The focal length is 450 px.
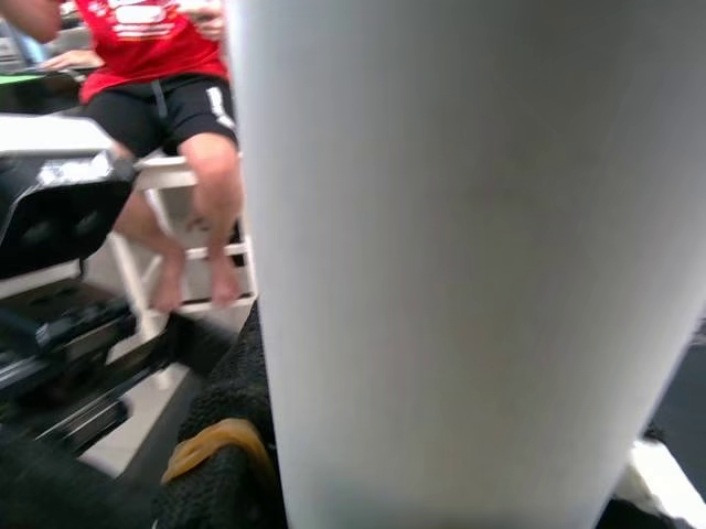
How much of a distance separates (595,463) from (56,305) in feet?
0.500

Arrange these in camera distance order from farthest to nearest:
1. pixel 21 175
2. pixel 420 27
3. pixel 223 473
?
pixel 21 175, pixel 223 473, pixel 420 27

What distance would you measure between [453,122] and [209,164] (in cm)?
97.9

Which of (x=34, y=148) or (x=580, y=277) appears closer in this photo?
(x=580, y=277)

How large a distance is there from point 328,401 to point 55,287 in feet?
0.429

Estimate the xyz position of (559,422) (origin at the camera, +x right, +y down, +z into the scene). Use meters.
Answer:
(0.026, 0.020, 0.056)

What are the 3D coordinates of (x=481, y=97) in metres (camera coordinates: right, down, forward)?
(0.012, -0.016, 0.044)

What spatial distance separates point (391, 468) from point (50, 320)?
12.5 centimetres

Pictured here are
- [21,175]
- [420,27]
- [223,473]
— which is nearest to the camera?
[420,27]

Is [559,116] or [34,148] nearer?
[559,116]

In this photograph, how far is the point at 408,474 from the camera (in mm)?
63

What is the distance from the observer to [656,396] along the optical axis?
6.2 cm

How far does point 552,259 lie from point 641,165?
1.3 cm

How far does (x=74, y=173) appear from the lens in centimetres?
13.0

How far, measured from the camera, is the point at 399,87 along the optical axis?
0.045 meters

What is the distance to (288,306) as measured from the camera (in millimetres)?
58

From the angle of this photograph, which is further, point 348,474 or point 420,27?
point 348,474

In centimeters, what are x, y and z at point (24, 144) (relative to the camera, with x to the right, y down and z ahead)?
(-9.2, -3.2, 12.3)

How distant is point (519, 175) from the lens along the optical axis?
0.045 m

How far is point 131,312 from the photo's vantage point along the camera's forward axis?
0.520ft

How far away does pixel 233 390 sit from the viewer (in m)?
0.070

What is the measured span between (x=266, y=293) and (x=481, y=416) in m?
0.032

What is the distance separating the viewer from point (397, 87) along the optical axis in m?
0.045
